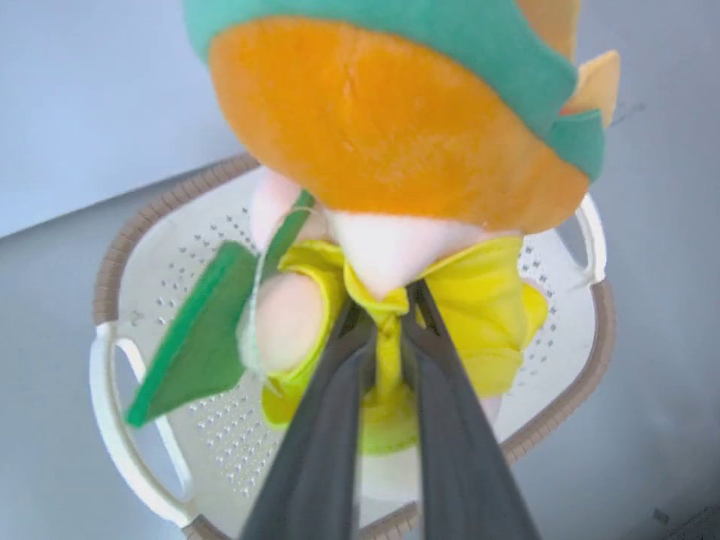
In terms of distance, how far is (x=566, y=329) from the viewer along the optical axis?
27.2cm

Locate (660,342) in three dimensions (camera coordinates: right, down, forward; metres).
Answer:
(0.340, 0.083, 0.381)

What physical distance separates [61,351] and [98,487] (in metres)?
0.131

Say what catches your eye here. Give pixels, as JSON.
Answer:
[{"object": "plush laundry", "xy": [388, 128]}]

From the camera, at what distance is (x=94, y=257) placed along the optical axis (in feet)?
1.258

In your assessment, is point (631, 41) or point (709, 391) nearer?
point (709, 391)

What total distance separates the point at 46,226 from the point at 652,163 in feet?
2.275

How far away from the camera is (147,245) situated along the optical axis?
23.4 centimetres

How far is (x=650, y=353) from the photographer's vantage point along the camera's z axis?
1.241ft

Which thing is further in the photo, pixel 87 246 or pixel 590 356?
pixel 87 246

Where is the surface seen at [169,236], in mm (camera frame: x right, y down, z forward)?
(-121, -21, 244)

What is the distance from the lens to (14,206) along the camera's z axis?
0.338 metres

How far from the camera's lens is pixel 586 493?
0.354 metres

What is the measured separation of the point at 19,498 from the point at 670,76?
895mm

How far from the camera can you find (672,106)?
0.443 meters

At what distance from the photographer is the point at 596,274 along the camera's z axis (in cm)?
24.7

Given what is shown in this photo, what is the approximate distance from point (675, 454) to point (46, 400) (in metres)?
0.637

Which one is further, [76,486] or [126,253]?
[76,486]
